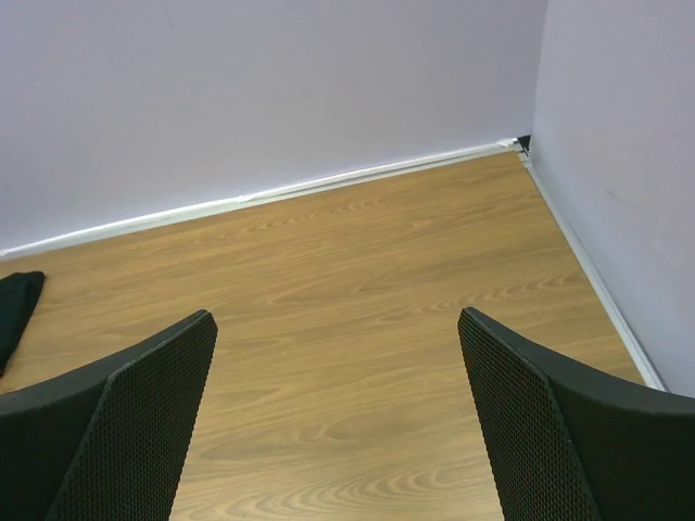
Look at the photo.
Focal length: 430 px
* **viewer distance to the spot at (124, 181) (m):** 0.80
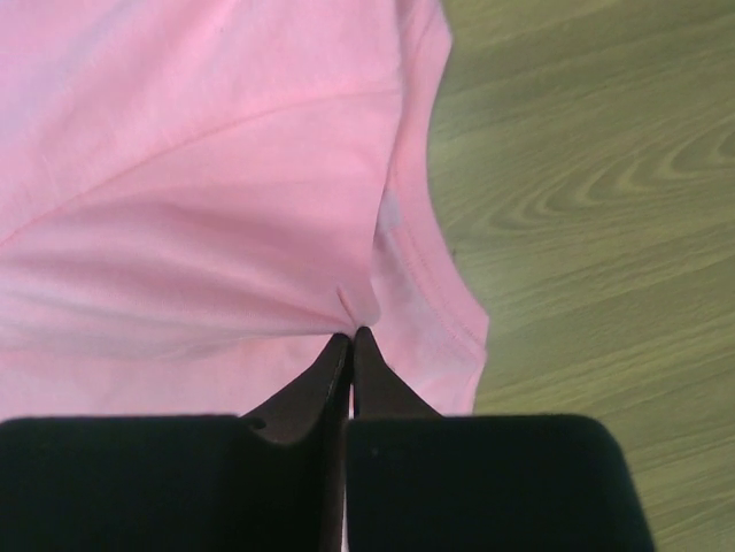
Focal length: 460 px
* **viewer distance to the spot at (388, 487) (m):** 0.03
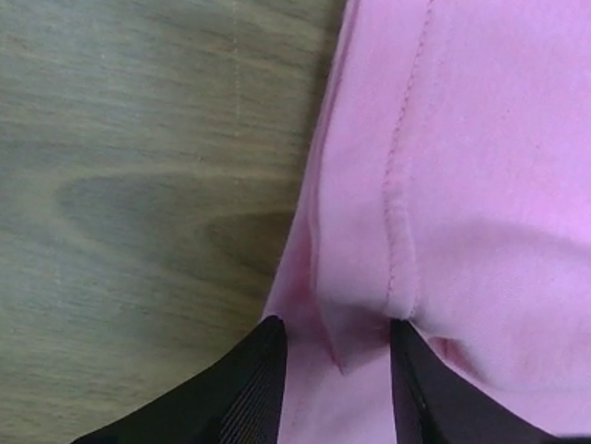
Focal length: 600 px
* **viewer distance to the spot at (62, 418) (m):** 0.16
